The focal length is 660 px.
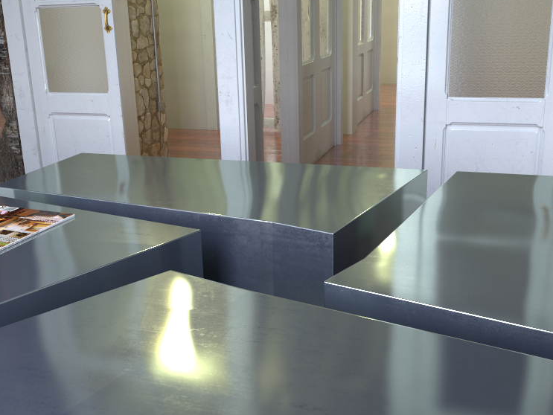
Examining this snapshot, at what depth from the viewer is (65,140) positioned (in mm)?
3342

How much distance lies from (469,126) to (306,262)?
1.52 metres

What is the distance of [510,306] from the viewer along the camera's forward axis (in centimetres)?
106

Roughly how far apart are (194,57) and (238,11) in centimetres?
325

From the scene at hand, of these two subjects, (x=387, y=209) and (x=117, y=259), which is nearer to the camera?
(x=117, y=259)

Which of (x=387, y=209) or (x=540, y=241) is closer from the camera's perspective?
(x=540, y=241)

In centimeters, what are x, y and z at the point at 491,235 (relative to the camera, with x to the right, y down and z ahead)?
(44, 6, 136)

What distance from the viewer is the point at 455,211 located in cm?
152

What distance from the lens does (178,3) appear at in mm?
5899

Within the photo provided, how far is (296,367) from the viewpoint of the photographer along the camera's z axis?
892mm

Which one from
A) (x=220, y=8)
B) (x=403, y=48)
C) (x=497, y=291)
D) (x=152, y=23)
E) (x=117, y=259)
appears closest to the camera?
(x=497, y=291)

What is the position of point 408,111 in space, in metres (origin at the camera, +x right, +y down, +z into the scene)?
(0.55, -0.40, 2.74)

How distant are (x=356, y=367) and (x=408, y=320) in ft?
0.76

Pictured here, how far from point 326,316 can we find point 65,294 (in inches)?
19.4

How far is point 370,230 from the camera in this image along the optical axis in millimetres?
1574

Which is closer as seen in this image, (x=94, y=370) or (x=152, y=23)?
(x=94, y=370)

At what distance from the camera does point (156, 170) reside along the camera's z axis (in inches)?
77.3

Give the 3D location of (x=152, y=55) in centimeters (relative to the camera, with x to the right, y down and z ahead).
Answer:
(-89, -110, 470)

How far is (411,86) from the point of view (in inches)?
107

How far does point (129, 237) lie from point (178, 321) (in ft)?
1.39

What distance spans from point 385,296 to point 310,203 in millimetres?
534

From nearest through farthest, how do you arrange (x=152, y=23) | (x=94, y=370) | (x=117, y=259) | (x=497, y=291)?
(x=94, y=370) < (x=497, y=291) < (x=117, y=259) < (x=152, y=23)

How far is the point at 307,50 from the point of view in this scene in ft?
18.7
